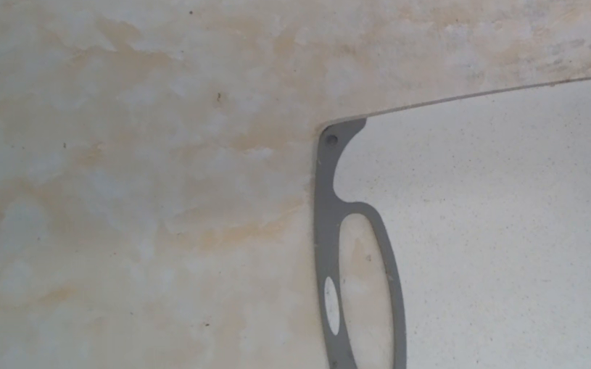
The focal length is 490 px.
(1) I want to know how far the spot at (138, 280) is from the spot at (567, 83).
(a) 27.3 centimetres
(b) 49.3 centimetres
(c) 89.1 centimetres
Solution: (a) 27.3 centimetres
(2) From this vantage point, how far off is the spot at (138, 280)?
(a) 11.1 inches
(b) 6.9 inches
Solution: (a) 11.1 inches
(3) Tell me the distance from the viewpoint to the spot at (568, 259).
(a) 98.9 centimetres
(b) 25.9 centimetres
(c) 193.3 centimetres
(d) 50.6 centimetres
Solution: (b) 25.9 centimetres
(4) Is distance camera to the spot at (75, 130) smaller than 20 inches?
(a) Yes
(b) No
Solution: (a) Yes
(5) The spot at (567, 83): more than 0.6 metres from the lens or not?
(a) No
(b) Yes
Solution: (a) No
